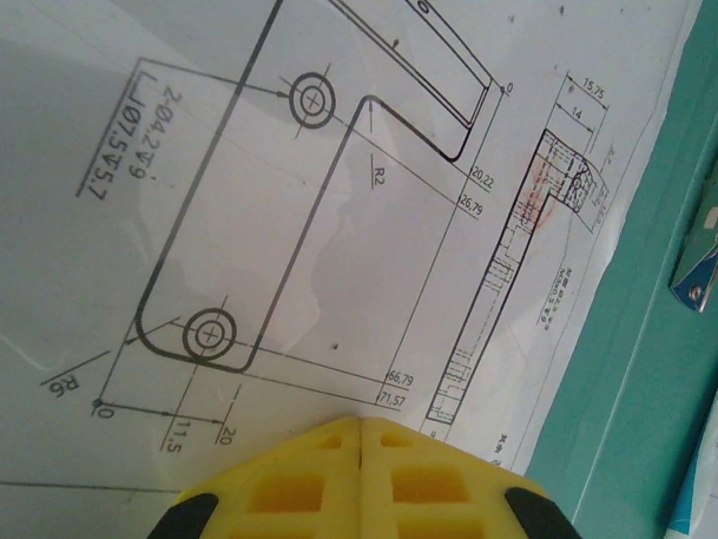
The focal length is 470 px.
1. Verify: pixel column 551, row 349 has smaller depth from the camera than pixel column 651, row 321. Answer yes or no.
yes
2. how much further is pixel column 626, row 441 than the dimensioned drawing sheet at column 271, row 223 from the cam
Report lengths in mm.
91
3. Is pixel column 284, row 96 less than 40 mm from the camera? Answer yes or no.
no
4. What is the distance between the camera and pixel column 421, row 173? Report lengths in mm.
85
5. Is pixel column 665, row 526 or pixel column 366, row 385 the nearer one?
pixel column 366, row 385
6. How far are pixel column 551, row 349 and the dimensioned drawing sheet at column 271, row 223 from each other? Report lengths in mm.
87
